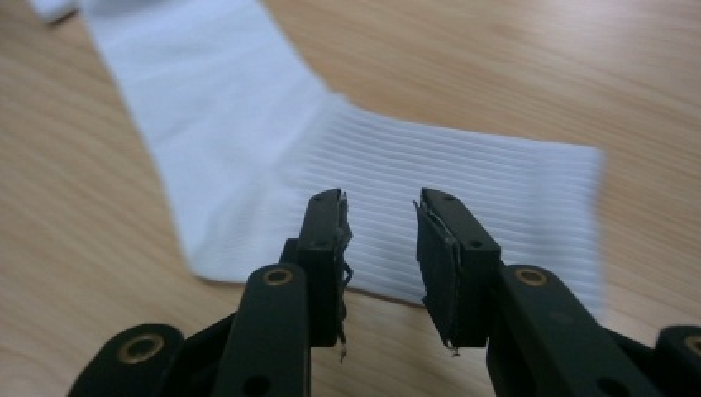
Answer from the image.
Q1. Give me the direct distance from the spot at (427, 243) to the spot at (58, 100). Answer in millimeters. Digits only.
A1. 199

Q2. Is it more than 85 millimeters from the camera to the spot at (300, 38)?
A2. Yes

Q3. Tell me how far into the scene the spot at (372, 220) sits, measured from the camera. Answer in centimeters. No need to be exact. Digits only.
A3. 14

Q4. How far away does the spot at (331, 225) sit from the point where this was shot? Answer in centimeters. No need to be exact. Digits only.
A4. 8

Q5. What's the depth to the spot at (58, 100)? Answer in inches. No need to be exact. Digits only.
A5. 7

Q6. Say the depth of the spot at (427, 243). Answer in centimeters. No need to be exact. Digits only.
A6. 9

